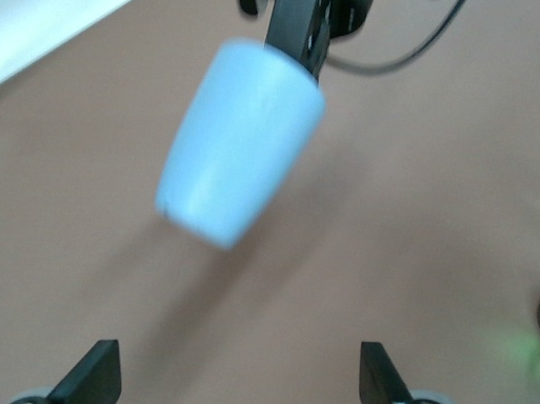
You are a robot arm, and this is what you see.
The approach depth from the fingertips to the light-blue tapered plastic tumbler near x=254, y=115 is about 13.9 centimetres.
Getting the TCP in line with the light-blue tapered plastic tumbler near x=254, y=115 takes 0.2 centimetres to the right and 12.0 centimetres up.
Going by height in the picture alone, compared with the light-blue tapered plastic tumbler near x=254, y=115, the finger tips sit lower.
